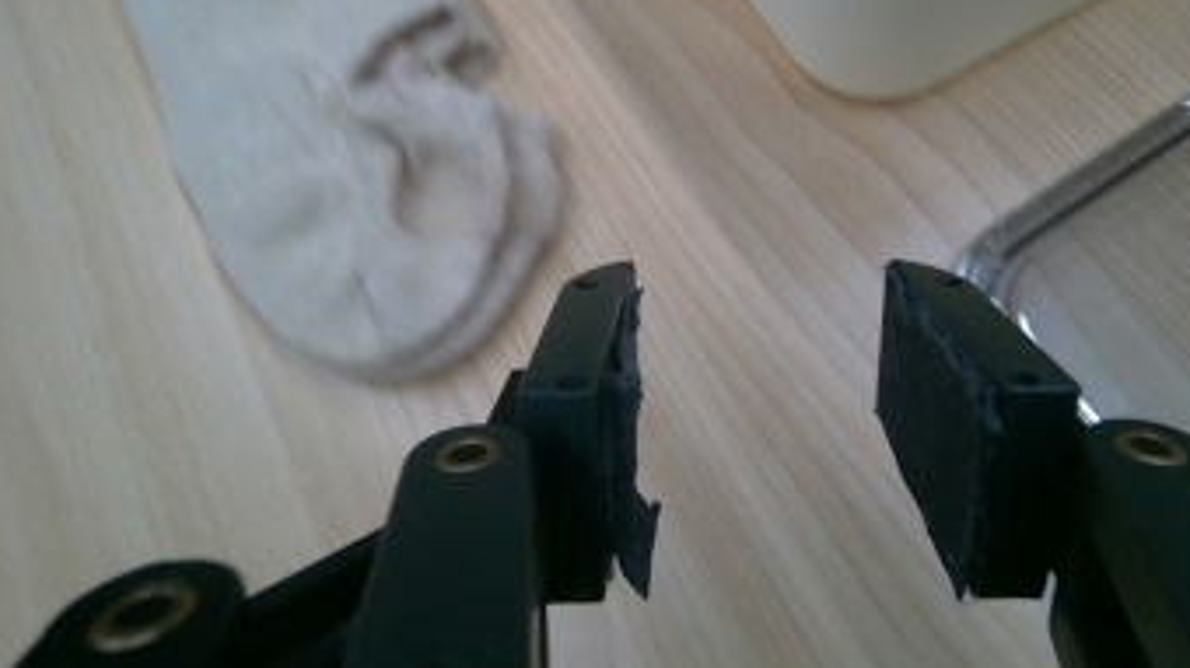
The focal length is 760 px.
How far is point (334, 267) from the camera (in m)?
0.187
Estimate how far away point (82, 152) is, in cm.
20.6
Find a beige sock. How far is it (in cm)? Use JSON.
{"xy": [369, 183], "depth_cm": 19.6}
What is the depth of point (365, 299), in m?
0.183
